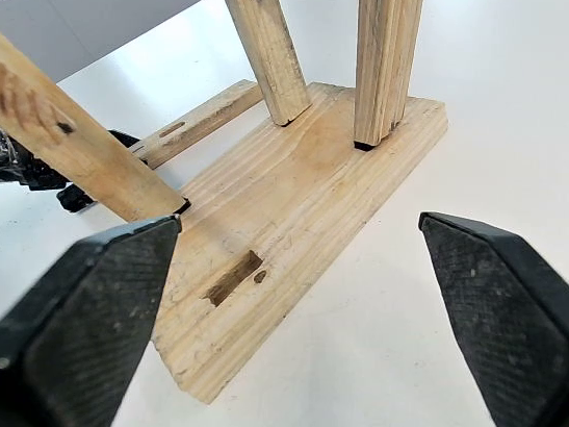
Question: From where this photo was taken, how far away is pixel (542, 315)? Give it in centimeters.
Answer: Close to 5.2 cm.

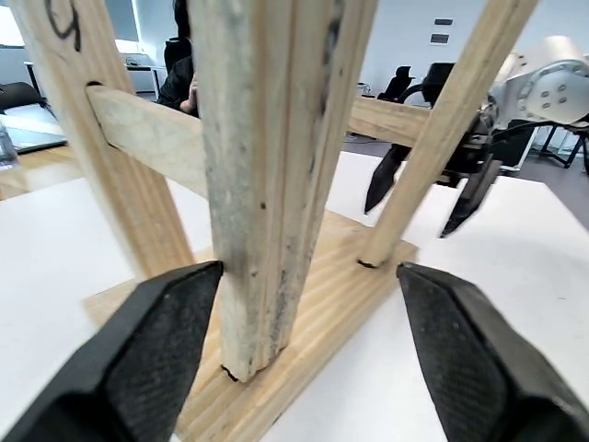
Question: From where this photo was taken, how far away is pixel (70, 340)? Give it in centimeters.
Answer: Close to 18.4 cm.

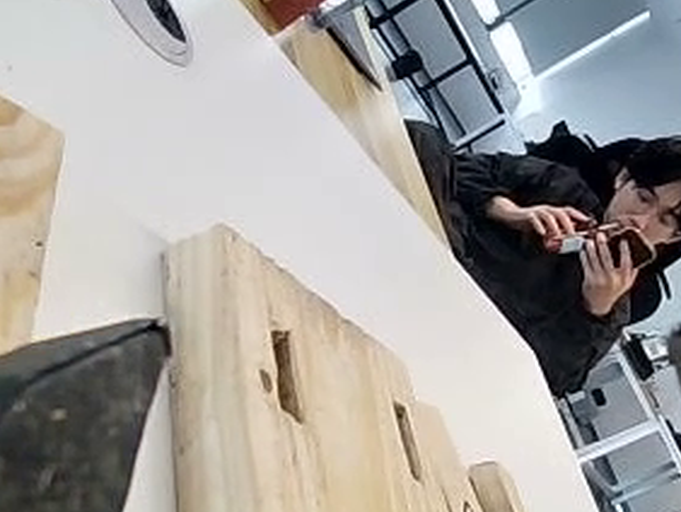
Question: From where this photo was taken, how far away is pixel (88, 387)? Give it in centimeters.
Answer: Close to 7.8 cm.

